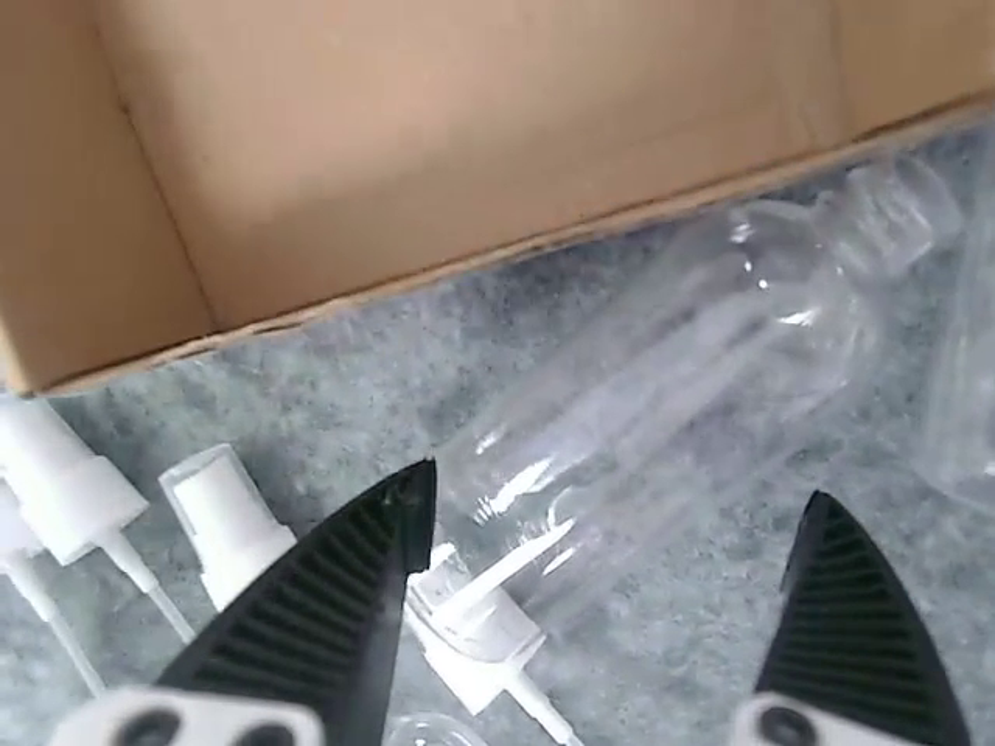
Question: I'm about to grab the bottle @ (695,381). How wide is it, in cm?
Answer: 4.9 cm

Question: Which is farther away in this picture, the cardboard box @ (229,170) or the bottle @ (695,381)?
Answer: the cardboard box

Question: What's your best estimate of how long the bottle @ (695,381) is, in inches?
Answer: 5.8 in

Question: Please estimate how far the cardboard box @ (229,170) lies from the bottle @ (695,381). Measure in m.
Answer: 0.126 m

